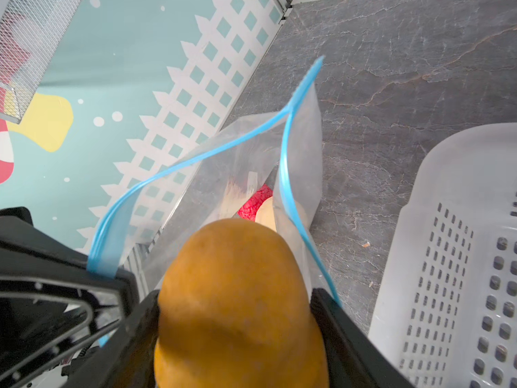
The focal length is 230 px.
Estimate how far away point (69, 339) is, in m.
0.092
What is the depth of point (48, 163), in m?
0.471
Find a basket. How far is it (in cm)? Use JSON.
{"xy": [472, 319], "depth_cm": 19.2}
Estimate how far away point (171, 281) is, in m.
0.077
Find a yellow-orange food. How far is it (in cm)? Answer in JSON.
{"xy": [240, 335], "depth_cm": 6.6}
